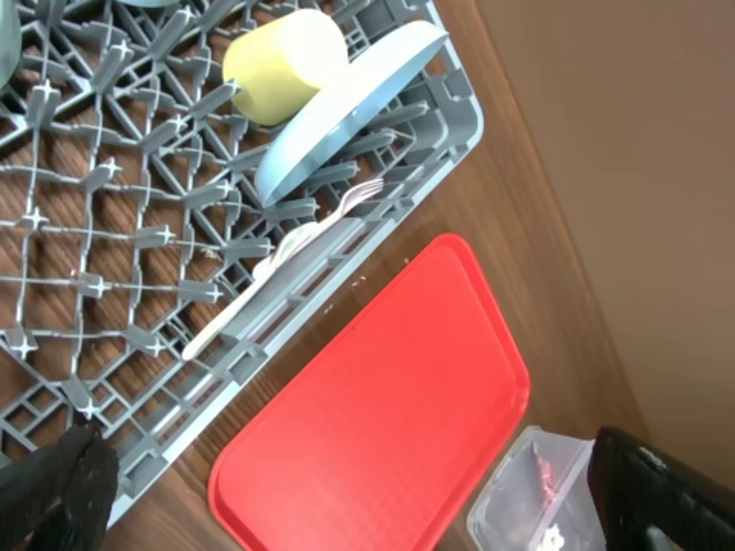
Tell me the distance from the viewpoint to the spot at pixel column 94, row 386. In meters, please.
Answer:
I'd say 0.365 meters.
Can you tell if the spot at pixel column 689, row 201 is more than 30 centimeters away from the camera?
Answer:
yes
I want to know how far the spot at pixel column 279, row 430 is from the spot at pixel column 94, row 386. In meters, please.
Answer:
~0.175 meters
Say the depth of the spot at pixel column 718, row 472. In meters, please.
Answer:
Somewhere near 0.891 meters.
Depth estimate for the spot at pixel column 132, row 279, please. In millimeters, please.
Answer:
That's 381 millimeters.
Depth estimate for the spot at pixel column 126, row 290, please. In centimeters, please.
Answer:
It's about 38.0 centimeters away.
